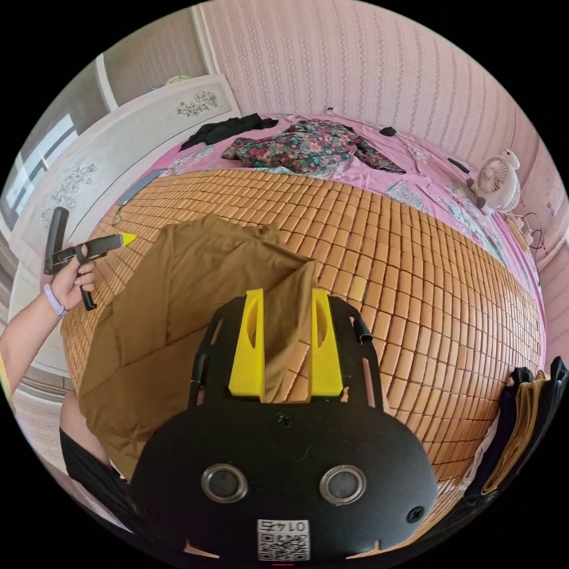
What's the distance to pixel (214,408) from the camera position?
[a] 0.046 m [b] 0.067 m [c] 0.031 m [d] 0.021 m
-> [a]
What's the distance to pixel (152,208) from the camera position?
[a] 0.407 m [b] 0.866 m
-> [a]
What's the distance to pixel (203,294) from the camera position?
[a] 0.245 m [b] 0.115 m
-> [a]
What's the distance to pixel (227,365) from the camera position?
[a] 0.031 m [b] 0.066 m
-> [b]
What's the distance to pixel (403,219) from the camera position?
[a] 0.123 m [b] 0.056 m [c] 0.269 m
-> [c]
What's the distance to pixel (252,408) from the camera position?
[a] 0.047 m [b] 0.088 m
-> [a]
